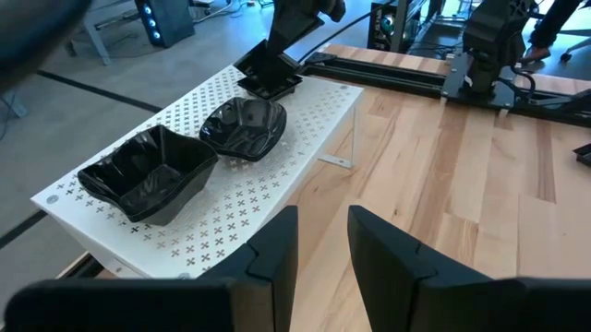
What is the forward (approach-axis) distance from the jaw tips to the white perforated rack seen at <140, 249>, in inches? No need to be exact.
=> Roughly 4in.
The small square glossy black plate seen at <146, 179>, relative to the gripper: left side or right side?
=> Left, that's it.
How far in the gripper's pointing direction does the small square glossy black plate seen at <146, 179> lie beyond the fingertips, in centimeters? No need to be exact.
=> The small square glossy black plate seen at <146, 179> is 16cm ahead.
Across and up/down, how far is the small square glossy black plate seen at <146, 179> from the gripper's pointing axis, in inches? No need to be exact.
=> Aligning the claw with the small square glossy black plate seen at <146, 179> in the gripper's frame takes 6in to the left and 2in down.
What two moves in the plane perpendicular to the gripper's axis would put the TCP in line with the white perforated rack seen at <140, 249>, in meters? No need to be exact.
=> To line the gripper up with the white perforated rack seen at <140, 249> in its own frame, it should move 0.13m to the left and 0.08m down.
